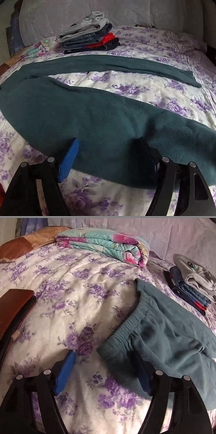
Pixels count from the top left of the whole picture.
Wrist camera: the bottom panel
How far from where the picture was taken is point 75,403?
7.0 cm

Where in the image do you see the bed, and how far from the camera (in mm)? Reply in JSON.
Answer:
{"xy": [77, 298], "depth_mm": 155}

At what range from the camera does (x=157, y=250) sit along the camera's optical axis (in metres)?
0.54

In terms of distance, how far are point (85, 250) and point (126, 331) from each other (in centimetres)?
37.7

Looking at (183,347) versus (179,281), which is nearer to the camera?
(183,347)

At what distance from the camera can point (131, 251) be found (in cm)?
31.0

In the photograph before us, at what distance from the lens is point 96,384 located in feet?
0.28

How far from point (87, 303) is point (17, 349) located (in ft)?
0.39

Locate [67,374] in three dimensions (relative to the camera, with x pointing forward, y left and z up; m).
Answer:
(0.079, 0.036, -0.043)

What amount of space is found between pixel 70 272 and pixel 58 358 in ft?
0.63

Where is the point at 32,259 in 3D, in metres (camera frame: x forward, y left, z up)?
(0.196, 0.226, 0.206)

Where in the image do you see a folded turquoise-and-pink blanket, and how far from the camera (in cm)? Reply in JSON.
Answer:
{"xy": [103, 246], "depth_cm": 32.4}

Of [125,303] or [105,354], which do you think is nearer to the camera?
[105,354]

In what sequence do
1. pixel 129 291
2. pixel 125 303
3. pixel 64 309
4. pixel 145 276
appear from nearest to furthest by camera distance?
pixel 64 309
pixel 125 303
pixel 129 291
pixel 145 276

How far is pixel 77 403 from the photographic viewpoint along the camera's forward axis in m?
0.07

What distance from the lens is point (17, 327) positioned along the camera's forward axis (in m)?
0.10

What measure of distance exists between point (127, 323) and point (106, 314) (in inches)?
1.43

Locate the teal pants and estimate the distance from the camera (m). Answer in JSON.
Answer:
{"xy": [170, 341], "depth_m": 0.153}

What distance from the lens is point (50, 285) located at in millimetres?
161

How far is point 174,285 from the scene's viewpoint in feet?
1.13

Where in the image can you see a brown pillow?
(20, 248)
